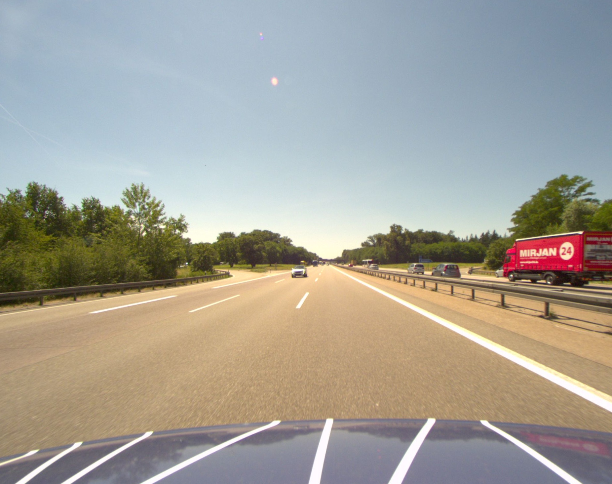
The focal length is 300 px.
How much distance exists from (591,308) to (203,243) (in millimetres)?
63391

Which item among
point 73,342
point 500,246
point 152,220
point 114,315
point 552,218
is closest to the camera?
point 73,342

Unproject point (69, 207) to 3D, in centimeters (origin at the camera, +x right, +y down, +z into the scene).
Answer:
(-3904, -531, 5454)

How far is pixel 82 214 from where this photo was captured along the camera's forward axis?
54.8m

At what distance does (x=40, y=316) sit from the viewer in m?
12.4

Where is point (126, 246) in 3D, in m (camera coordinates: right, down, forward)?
(-15.01, 0.53, 26.96)

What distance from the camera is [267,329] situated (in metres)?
7.84

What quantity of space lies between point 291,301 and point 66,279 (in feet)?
50.6

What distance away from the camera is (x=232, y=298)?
15820 millimetres

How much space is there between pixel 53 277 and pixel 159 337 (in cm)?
1662

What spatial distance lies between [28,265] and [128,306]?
951 cm

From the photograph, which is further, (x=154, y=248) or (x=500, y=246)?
(x=500, y=246)

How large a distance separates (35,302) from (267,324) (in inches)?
616

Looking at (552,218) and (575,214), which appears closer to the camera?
(575,214)

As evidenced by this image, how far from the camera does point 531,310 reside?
9.09 metres

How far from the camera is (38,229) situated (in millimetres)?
41975

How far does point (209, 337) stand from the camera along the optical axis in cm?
734

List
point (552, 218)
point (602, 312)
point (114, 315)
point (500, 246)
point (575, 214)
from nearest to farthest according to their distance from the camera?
point (602, 312), point (114, 315), point (575, 214), point (552, 218), point (500, 246)

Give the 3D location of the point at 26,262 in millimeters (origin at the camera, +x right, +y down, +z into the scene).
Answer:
(-14525, 1204, 17068)

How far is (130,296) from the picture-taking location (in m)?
20.3

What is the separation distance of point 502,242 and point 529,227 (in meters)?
20.4

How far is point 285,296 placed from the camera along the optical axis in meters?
15.8
